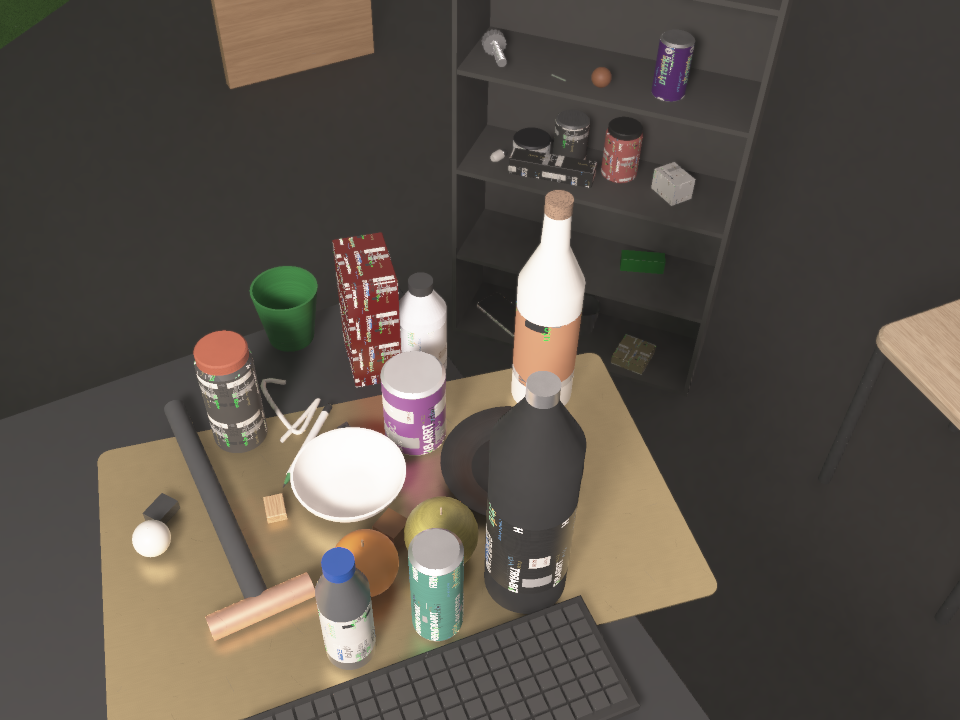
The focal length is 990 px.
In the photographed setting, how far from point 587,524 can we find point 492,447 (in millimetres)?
273

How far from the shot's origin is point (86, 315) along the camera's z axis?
8.400ft

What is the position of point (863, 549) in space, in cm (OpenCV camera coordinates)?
(81.7, 40.4, 211.7)

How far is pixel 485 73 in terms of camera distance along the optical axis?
6.557ft

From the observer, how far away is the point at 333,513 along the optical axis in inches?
43.87

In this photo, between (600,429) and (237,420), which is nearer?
(237,420)

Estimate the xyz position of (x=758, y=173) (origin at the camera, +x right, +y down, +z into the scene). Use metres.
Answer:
(0.853, -0.571, 3.044)

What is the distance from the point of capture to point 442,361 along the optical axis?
4.131 ft

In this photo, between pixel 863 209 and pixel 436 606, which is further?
pixel 863 209

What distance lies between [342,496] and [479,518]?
0.521 feet

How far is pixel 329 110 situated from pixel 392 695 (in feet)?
8.46

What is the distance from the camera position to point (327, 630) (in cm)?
94.6

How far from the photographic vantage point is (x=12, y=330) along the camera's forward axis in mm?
2518

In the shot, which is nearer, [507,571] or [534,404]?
[534,404]

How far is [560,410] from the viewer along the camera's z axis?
0.86 meters

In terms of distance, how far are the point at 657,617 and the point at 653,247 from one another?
0.88 metres

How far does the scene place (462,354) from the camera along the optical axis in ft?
8.17

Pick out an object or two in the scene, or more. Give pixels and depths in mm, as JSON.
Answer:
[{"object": "can", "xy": [414, 402], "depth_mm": 1108}, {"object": "block", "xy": [162, 509], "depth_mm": 1105}]
